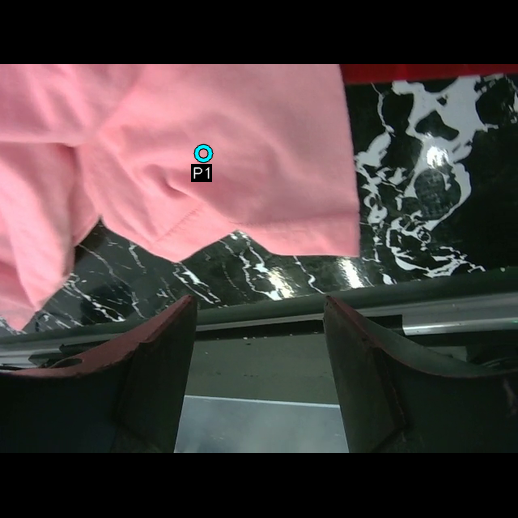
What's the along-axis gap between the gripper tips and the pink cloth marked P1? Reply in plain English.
I'd say 7.4 cm.

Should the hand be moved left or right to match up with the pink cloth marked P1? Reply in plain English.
Left for the pink cloth marked P1.

